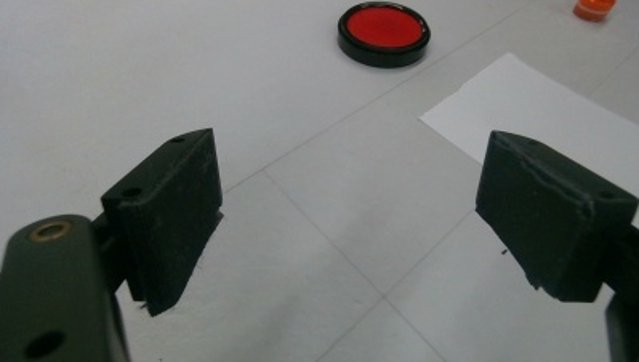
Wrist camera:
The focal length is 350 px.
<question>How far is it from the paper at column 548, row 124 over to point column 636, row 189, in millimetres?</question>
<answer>60 millimetres</answer>
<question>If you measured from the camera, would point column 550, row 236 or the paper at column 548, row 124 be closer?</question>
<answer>Point column 550, row 236, by the look of it.</answer>
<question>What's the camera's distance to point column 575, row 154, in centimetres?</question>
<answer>The camera is 20.5 centimetres from point column 575, row 154.</answer>
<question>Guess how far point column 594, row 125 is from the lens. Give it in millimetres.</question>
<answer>220 millimetres or so.</answer>
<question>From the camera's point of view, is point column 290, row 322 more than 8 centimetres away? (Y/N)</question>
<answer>Y</answer>
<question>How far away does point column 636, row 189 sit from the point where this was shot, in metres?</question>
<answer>0.191 metres or so.</answer>
